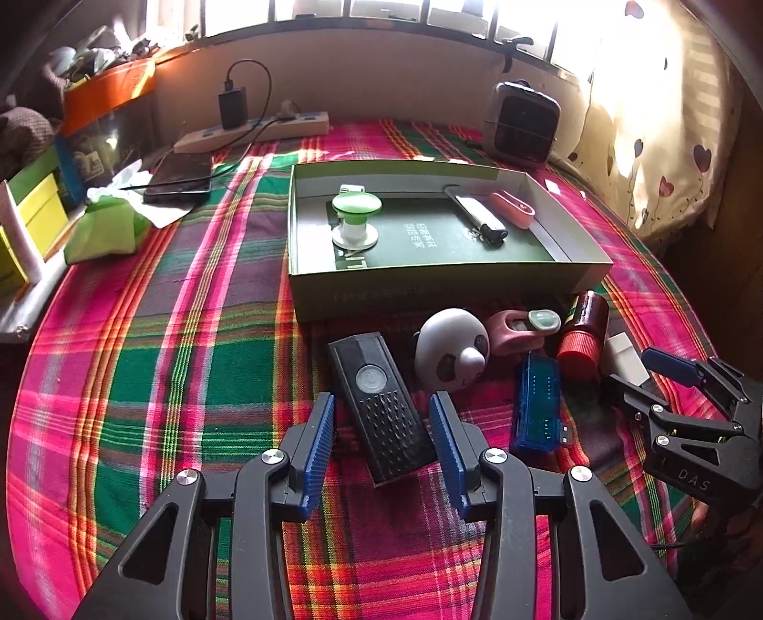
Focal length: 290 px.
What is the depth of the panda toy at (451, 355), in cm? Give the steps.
Physical size ≈ 4.0 cm
Edge pixels: (451, 308), (451, 392)
Apparent size = 392 - 308 = 84 px
Depth = focal length * physical size / apparent size = 290 * 4.0 / 84 = 13.8 cm
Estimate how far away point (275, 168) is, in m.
0.29
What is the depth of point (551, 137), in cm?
33.0
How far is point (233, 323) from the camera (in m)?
0.16
